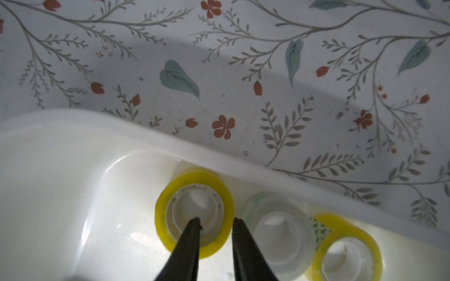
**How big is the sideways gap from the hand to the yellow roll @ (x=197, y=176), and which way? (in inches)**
0.6 left

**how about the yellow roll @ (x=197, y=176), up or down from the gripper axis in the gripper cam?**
up

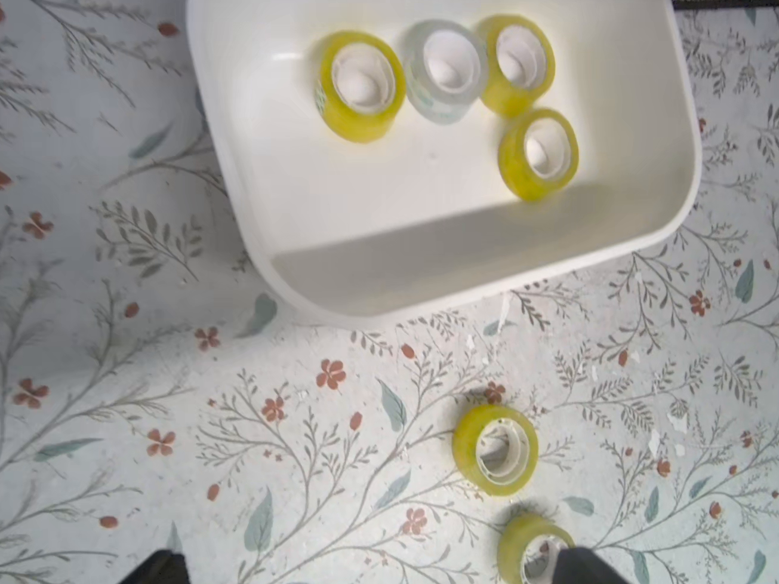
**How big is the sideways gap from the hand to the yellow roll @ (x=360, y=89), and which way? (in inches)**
0.1 left

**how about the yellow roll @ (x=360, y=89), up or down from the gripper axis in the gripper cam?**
up

